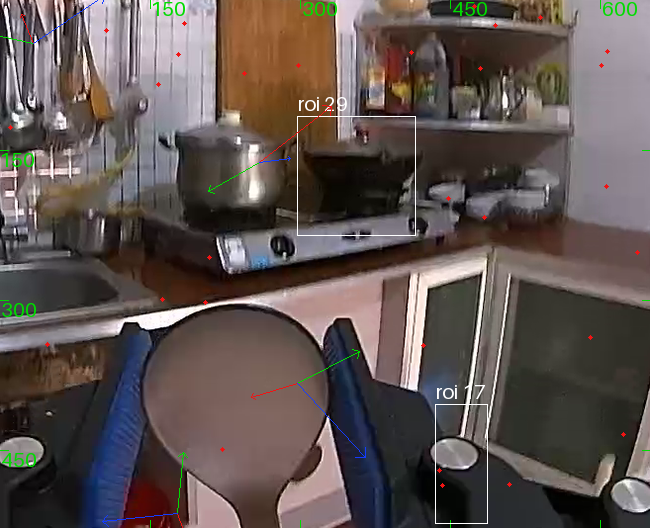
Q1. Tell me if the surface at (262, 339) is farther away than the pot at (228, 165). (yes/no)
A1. no

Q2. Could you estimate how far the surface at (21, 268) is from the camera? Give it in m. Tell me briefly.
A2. Around 1.17 m.

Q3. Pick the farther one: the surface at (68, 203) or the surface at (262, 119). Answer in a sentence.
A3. The surface at (262, 119) is the farther one.

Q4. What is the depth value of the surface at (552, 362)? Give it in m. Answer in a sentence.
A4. It's about 1.53 m away.

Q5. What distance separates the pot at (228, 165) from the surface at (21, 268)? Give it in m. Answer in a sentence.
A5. It's about 0.49 m.

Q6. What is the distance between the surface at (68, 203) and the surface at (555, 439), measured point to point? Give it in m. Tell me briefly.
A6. 1.40 m

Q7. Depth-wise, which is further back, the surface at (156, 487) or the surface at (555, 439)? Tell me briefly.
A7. Farther: the surface at (555, 439)

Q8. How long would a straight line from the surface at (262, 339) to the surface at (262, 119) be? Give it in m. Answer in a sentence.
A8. The distance is about 1.66 m.

